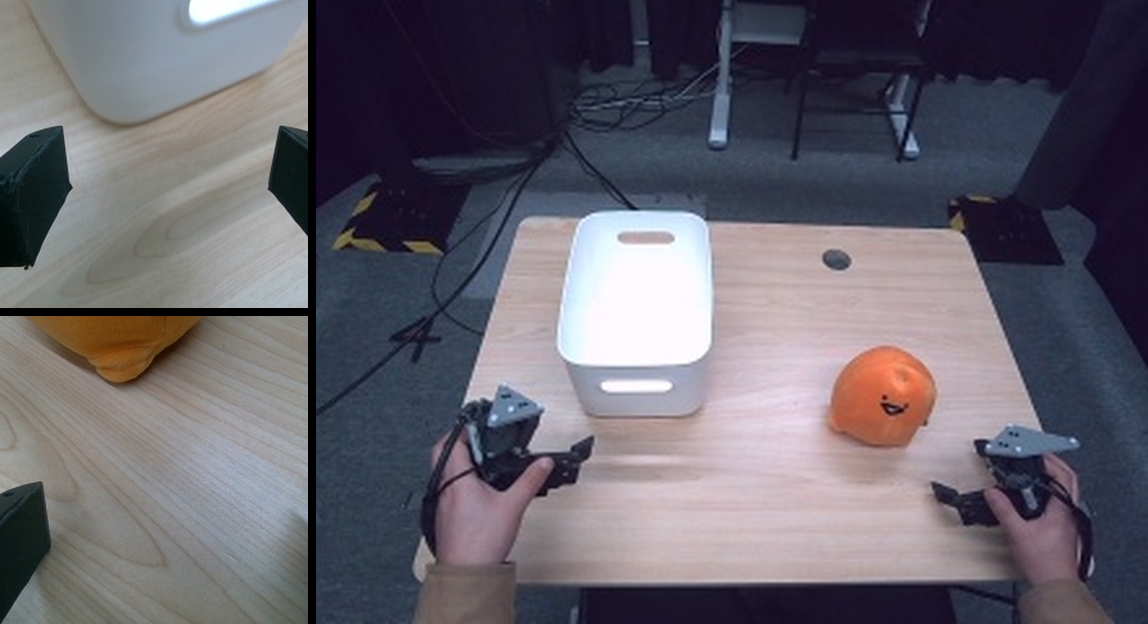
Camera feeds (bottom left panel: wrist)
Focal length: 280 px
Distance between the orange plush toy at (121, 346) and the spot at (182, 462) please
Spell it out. Five centimetres.
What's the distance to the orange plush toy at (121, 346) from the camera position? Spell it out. Eleven centimetres.
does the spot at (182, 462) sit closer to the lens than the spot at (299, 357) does Yes.
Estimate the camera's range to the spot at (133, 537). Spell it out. Ten centimetres.
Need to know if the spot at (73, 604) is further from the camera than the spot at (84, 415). No.
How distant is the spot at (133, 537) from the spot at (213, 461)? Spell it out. Four centimetres.
